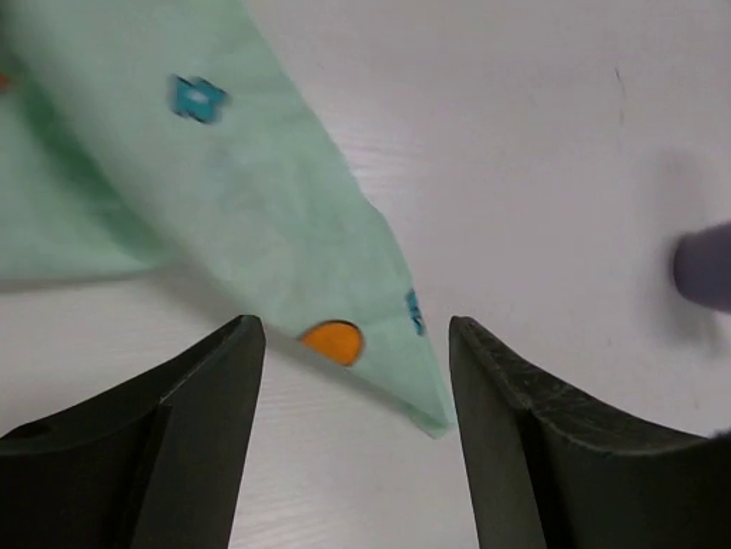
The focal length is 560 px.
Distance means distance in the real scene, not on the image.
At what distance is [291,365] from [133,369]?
7.8 centimetres

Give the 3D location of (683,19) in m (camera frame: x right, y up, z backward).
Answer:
(0.270, 0.217, -0.459)

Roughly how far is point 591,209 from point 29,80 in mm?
354

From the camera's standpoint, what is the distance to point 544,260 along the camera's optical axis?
38.2 centimetres

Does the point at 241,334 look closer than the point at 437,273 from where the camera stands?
Yes

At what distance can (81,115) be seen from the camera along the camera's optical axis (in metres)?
0.223

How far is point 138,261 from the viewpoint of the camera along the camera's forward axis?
0.251 m

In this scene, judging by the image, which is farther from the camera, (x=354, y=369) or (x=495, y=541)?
(x=354, y=369)

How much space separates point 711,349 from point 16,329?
1.677 ft

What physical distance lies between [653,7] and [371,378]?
38.5 cm

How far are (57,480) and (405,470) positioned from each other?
0.297 m

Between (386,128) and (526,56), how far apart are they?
12.9 centimetres

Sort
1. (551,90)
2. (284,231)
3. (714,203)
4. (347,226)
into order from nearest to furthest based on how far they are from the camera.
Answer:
(284,231)
(347,226)
(551,90)
(714,203)

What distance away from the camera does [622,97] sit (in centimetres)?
42.2

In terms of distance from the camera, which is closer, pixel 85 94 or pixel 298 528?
pixel 85 94

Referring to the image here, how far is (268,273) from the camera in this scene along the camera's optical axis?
264mm

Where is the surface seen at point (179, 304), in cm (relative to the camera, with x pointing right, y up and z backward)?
(-9.1, -1.4, -27.1)

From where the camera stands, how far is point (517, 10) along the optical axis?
0.373 m

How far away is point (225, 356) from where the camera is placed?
0.116 metres

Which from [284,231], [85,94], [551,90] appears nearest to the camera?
[85,94]

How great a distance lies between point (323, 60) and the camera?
1.003ft

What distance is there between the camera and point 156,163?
0.773 feet

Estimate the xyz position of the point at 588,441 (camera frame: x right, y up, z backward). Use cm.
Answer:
(2.6, -2.0, -6.4)
